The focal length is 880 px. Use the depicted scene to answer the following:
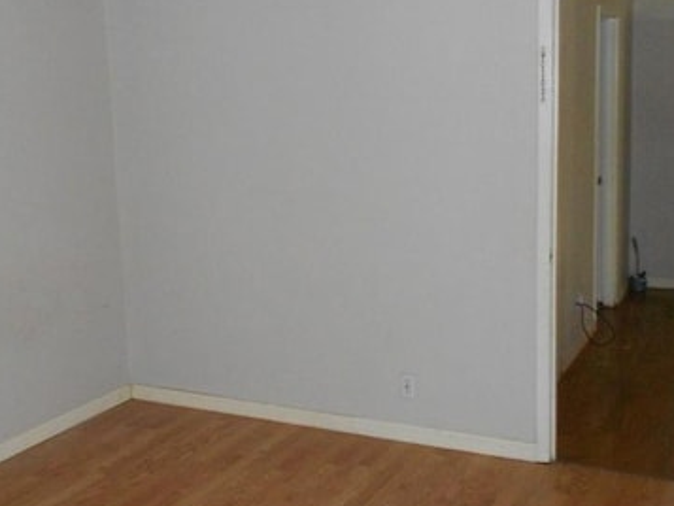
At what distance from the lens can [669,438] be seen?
4166 millimetres

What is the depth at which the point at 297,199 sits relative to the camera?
424 cm

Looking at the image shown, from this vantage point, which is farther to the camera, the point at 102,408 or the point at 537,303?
the point at 102,408

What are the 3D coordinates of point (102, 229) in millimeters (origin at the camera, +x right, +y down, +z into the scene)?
(-1248, -125, 4582)

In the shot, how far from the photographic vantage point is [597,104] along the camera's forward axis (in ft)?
20.3

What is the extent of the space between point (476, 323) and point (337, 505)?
3.35ft

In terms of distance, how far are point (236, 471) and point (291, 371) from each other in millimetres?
684

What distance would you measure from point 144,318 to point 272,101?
1.44 m

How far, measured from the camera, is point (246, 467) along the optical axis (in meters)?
3.94

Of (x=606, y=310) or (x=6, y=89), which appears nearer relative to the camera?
(x=6, y=89)

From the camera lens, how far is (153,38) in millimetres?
4403

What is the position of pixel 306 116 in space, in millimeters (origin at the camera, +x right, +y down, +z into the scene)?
(-146, -648, 4132)

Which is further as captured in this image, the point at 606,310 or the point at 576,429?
the point at 606,310

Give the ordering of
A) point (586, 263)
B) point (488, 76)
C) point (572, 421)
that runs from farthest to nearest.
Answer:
1. point (586, 263)
2. point (572, 421)
3. point (488, 76)

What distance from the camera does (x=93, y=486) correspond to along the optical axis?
376cm

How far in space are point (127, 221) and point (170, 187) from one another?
14.0 inches

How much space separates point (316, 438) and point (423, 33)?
1.96 m

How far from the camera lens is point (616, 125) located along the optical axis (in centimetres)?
655

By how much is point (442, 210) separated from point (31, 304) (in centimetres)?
200

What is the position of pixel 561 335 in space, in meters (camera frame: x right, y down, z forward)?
(1.27, 0.46, 5.10)

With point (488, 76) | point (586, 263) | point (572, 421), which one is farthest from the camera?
point (586, 263)

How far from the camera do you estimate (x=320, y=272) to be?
4.26 meters

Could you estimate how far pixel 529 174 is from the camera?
12.3ft
